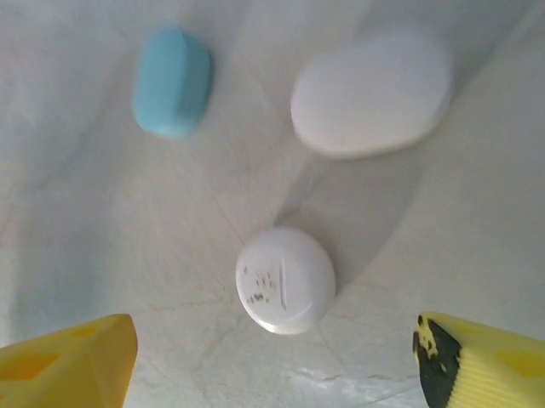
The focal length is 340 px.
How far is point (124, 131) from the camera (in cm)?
24.1
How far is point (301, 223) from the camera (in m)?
0.165
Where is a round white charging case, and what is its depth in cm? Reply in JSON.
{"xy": [285, 279], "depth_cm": 14.8}
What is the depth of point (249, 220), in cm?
18.2
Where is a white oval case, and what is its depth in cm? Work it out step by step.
Location: (372, 89)
Edge pixels: (292, 120), (452, 67)
Size in the image = sqrt((452 - 292)^2 + (120 - 67)^2) = 169 px
Physical size: about 5.9 cm
Depth = focal length * physical size / size in the image = 340 * 5.9 / 169 = 11.9 cm
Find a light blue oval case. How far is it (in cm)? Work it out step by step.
Location: (172, 81)
Edge pixels: (162, 135), (184, 31)
Size in the image = sqrt((184 - 162)^2 + (135 - 31)^2) = 106 px
Physical size: about 5.7 cm
Depth = focal length * physical size / size in the image = 340 * 5.7 / 106 = 18.3 cm
